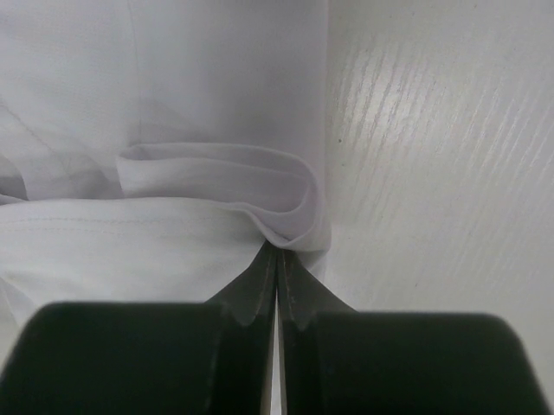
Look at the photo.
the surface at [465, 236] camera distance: 17.2 centimeters.
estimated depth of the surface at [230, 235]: 16.7 centimeters.
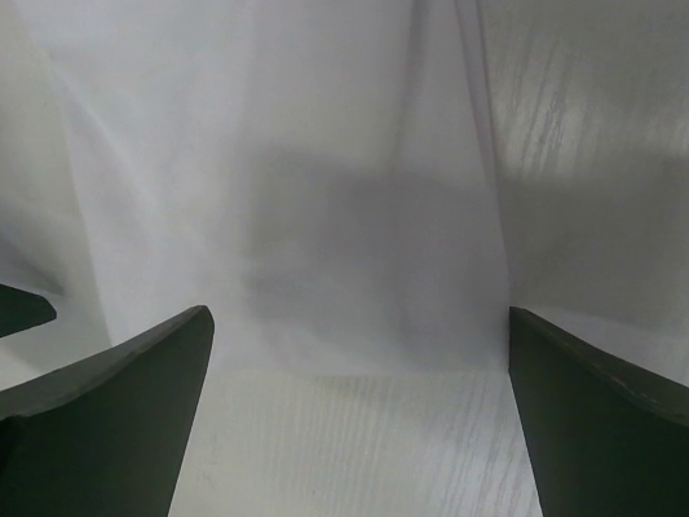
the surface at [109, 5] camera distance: 21.1 centimeters.
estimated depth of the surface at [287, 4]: 17.3 centimeters.
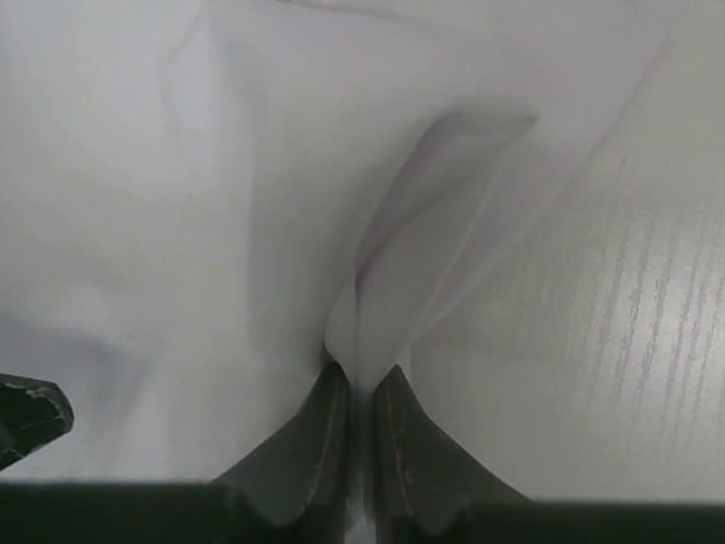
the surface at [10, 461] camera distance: 14.9 centimeters.
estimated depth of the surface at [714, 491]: 16.6 centimeters.
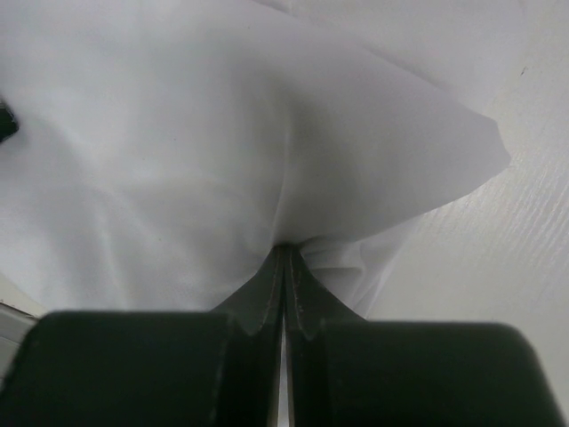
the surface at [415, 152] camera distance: 14.6 centimeters.
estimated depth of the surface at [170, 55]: 14.7 centimeters.
